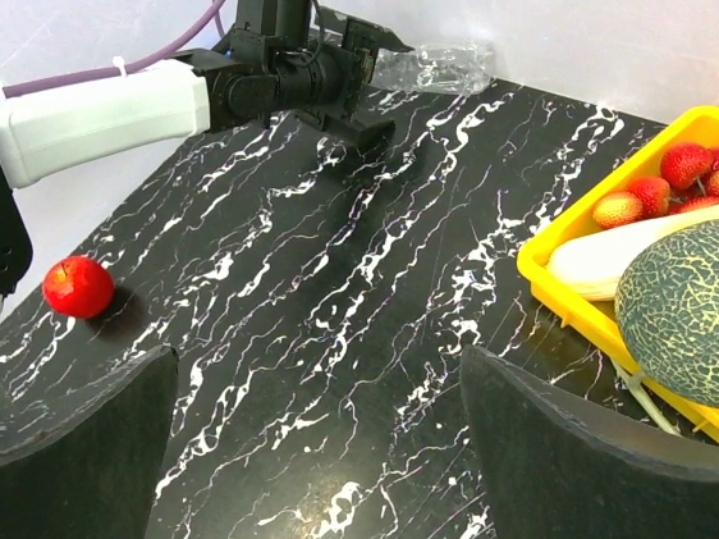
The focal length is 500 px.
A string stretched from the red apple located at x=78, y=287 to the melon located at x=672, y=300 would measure 23.1 inches.
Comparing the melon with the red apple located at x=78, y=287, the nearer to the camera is the melon.
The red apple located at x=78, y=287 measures 3.1 inches across.
